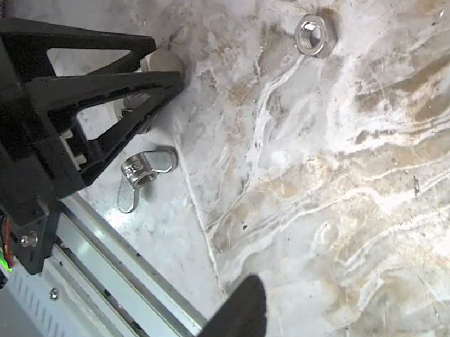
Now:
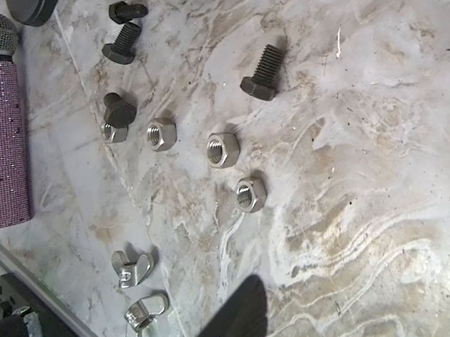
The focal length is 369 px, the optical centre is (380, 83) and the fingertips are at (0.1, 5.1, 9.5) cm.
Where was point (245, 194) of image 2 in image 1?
[311, 32]
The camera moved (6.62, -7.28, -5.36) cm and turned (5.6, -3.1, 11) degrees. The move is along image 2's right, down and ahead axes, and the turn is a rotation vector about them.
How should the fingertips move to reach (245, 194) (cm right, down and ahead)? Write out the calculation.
Match in image 1: (311, 32)
Lens distortion: small, but non-square pixels can throw off triangulation
Depth ≈ 26.6 cm
Right of the camera ≈ -9.8 cm
Down from the camera ≈ 7.4 cm
From the fingertips = (right, down, depth) - fingertips = (-9.8, 7.4, 26.6) - (0.1, 5.1, 9.5) = (-9.9, 2.3, 17.1) cm
Between the fingers? no
